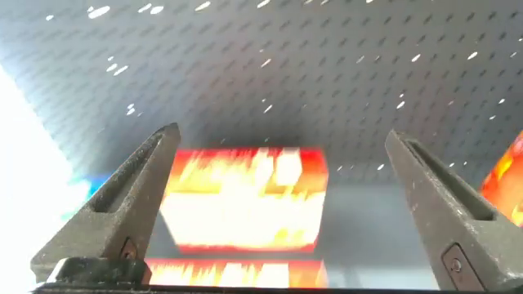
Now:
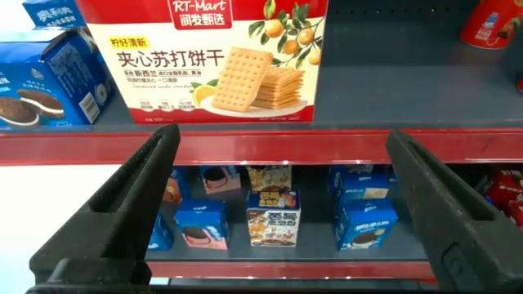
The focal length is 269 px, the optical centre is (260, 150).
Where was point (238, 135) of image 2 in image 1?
out of view
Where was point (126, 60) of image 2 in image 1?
out of view
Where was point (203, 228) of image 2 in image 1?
out of view
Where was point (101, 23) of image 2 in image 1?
out of view
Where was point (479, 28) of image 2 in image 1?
hidden
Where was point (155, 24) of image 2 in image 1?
out of view
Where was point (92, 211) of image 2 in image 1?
on the gripper
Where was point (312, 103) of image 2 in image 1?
out of view
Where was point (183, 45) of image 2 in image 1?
out of view
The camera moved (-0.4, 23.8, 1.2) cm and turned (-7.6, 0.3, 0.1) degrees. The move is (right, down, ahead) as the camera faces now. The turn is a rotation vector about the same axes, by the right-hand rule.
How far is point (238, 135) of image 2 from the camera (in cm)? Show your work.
Match in image 1: out of view, so can't triangulate
Estimated depth ≈ 30.2 cm
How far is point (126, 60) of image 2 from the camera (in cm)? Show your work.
Match in image 1: out of view, so can't triangulate
Estimated depth ≈ 25.2 cm
